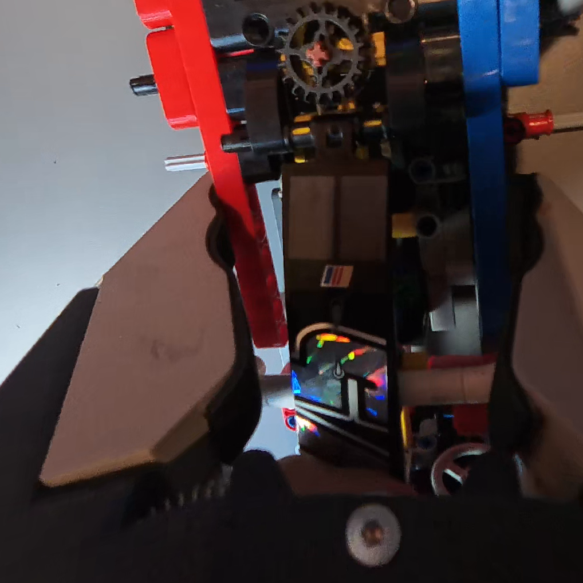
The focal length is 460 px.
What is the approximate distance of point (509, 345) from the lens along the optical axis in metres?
0.073

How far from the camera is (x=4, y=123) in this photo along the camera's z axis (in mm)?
189

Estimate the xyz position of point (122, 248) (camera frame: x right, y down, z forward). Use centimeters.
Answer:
(-6.3, -2.0, 19.7)

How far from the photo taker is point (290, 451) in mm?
214

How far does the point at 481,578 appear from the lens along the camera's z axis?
0.163ft

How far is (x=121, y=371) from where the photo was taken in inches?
3.20

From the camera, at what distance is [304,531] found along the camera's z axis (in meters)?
0.056

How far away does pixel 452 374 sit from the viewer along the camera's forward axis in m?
0.107

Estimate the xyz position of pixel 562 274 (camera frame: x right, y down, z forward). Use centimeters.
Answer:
(5.3, -0.4, 8.3)

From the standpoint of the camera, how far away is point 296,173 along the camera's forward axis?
0.322ft

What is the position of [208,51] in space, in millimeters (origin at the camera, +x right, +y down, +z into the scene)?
(-18, -56, 103)

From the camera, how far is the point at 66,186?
0.193m
